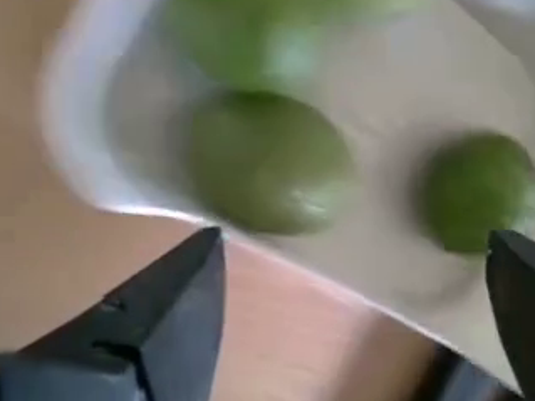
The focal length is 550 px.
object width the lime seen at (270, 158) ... 5.5 centimetres
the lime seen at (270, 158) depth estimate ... 17.1 centimetres
